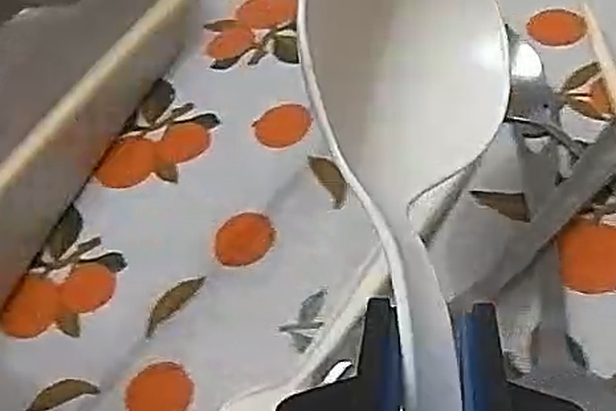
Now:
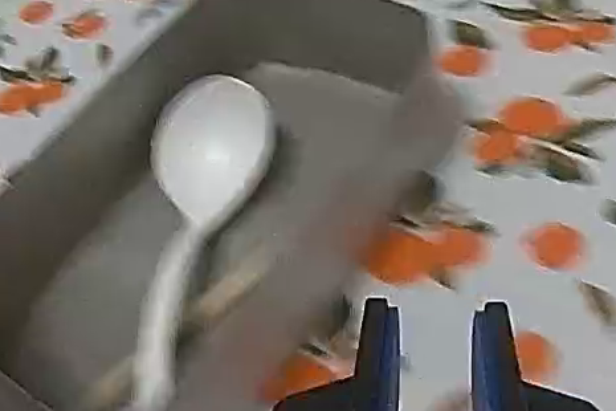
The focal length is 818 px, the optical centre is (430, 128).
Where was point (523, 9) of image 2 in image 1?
out of view
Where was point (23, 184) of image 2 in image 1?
out of view
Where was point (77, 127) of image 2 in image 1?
out of view
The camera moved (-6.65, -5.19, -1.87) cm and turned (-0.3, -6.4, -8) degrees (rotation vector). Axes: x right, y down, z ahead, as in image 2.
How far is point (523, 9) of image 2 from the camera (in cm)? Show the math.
Match in image 1: out of view, so can't triangulate
Estimated depth ≈ 41.2 cm
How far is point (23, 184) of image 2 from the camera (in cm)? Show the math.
Match in image 1: out of view, so can't triangulate
Estimated depth ≈ 29.4 cm
